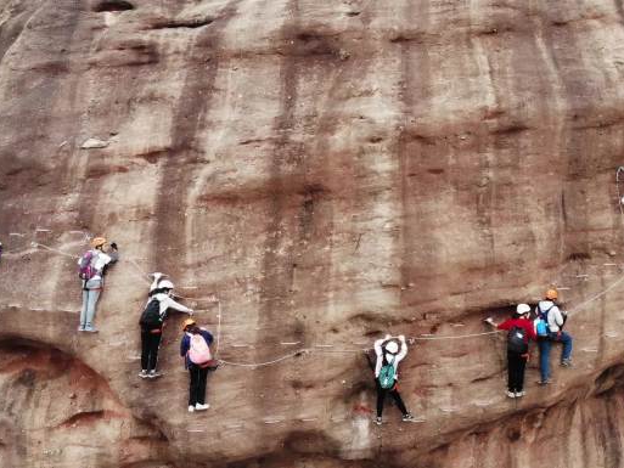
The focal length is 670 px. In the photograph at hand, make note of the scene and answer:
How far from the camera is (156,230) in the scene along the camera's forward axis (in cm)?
974

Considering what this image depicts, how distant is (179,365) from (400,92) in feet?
16.3

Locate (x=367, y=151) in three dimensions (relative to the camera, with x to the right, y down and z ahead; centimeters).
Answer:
(80, -117, 944)

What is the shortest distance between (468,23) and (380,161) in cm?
260

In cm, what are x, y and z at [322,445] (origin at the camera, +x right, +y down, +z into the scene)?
(16, 296, 933)

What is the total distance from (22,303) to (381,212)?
17.5 feet

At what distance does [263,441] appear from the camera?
9.25m

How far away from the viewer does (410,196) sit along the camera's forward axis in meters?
9.38

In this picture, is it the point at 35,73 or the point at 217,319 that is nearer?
the point at 217,319

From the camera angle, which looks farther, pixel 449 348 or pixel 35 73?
pixel 35 73

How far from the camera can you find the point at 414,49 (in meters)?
9.94

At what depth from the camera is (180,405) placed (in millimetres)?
9275

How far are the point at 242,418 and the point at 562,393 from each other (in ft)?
14.9

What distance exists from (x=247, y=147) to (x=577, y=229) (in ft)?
16.2

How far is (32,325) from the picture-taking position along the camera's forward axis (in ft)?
32.2

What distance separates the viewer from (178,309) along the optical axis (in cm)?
930

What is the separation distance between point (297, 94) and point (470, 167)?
2785mm

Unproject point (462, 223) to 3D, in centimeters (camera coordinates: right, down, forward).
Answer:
(214, -16, 937)

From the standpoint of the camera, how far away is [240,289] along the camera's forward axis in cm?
944

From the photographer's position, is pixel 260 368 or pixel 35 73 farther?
pixel 35 73

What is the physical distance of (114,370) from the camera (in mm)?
9462
